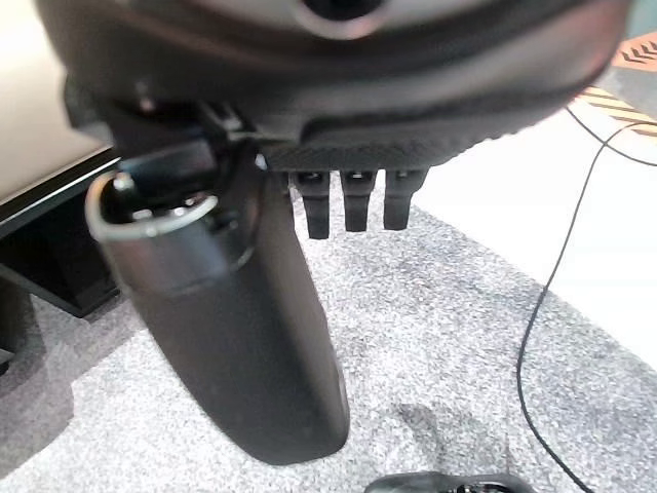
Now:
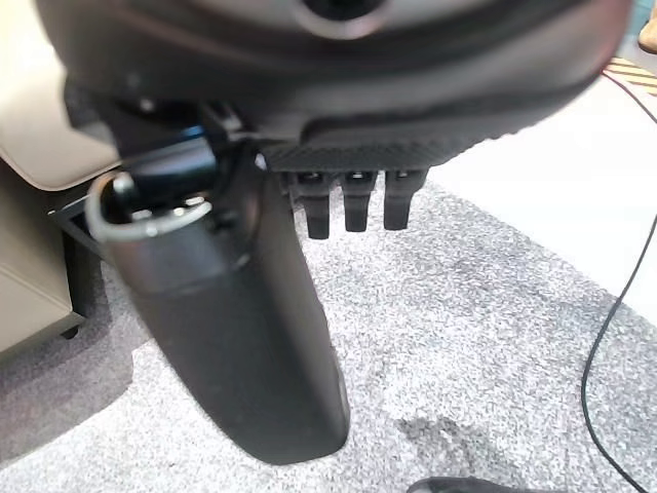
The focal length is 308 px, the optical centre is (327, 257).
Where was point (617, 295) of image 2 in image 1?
[544, 284]
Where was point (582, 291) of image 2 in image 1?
[513, 282]
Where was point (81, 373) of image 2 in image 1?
[16, 411]
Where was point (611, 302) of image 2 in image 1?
[539, 291]
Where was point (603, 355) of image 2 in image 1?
[534, 341]
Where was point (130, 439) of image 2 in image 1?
[76, 477]
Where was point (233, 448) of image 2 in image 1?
[188, 474]
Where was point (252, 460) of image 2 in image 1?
[207, 484]
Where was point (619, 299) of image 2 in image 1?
[546, 287]
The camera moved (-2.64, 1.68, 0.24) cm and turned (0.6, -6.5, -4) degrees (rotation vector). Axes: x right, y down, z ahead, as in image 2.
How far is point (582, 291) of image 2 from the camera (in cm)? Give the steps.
Same point in image 1: (513, 282)
Lens distortion: small
With the camera's turn undone = (513, 282) rotated by (-0.6, 6.5, 4) degrees = (562, 303)
Parallax in x = 562 - 582 = -20 px
Pixels from centre = 562 - 327 = 235 px
Depth = (focal length * move right - pixels from centre * move ahead) / parallax = (308 * (-2.64) - 235 * 0.24) / (-20) = (-813.12 - 56.4) / (-20) = -869.52 / (-20) = 43.5 cm
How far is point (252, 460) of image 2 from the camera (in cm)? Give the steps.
Same point in image 1: (207, 484)
Lens distortion: small
With the camera's turn undone = (207, 484) rotated by (-0.6, 6.5, 4) degrees = (230, 472)
Parallax in x = 230 - 252 = -22 px
Pixels from centre = 230 - 327 = -97 px
Depth = (focal length * move right - pixels from centre * move ahead) / parallax = (308 * (-2.64) - (-97) * 0.24) / (-22) = (-813.12 - (-23.28)) / (-22) = -789.84 / (-22) = 35.9 cm
